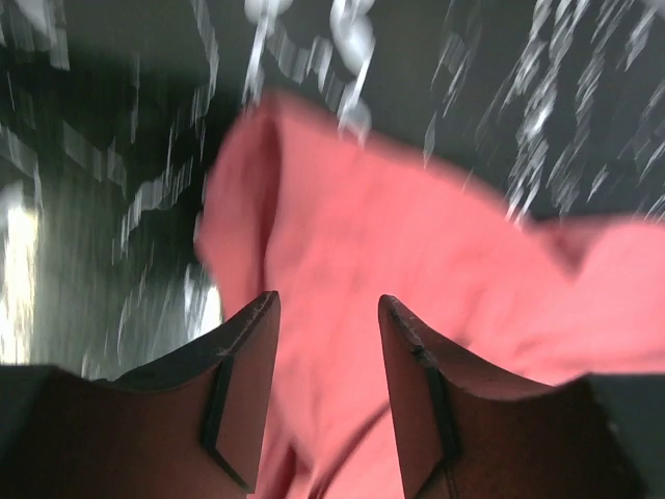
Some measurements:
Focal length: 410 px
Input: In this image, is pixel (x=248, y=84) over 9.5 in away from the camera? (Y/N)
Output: N
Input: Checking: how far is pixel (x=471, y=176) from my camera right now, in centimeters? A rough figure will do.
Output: 24
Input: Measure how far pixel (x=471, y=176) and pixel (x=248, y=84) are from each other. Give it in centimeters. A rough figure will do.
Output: 14
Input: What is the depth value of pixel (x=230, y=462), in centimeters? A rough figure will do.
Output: 9
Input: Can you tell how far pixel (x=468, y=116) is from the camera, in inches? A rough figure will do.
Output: 9
